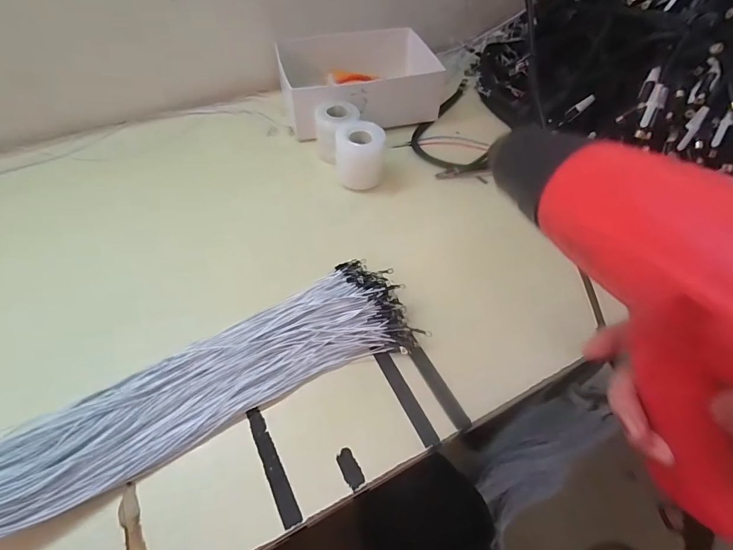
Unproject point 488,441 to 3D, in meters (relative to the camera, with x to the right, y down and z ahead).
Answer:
(0.310, 0.423, 1.006)

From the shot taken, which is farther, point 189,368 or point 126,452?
point 189,368

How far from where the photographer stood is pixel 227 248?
2.471ft

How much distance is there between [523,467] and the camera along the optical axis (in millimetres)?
955

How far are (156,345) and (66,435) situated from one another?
315 millimetres

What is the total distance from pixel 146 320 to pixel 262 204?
0.305 meters

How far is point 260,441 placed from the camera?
335mm

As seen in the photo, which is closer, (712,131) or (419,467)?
(712,131)

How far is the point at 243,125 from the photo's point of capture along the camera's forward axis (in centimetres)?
75.4

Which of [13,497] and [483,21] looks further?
[483,21]

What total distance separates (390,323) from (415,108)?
14.22 inches

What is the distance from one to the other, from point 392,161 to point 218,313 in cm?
40.9

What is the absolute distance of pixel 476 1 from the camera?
0.759m

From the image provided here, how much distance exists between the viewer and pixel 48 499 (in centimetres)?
28.4

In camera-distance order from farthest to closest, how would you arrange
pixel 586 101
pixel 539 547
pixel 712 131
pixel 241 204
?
pixel 539 547 > pixel 241 204 > pixel 586 101 > pixel 712 131

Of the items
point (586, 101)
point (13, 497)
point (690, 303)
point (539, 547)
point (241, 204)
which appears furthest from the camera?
point (539, 547)

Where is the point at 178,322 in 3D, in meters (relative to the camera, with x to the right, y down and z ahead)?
(-0.316, 0.080, 0.661)

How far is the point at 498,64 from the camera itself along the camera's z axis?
26.30 inches

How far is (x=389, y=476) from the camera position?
331 millimetres

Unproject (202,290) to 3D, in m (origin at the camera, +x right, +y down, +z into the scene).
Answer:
(-0.296, 0.028, 0.710)

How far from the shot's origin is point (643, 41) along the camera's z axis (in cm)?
43.3

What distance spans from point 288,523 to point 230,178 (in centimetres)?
62.7

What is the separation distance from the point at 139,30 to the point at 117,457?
0.654m
